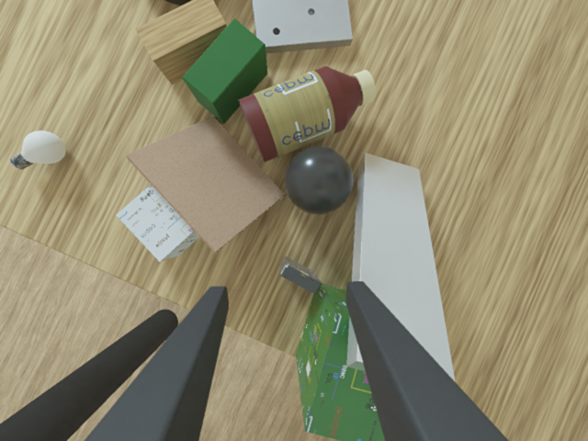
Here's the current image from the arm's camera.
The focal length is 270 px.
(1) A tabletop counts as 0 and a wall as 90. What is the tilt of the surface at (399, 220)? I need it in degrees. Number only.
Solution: 39
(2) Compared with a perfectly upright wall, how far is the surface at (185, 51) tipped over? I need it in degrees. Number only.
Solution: 0
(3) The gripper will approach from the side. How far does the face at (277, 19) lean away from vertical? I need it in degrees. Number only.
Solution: 90
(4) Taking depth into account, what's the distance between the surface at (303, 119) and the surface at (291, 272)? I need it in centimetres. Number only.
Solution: 13.6
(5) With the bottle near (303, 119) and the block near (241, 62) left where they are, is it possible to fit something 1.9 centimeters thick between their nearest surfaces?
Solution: Nope.
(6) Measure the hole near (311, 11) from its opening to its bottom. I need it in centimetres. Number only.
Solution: 0.4
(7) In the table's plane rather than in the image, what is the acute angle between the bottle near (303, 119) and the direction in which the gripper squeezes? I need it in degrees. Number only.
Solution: 21
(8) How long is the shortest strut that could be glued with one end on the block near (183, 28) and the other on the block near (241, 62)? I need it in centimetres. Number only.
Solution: 0.6
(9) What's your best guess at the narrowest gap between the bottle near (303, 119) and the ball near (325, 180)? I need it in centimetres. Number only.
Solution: 0.5
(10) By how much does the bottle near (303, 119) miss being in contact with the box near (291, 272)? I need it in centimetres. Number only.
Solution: 9.9
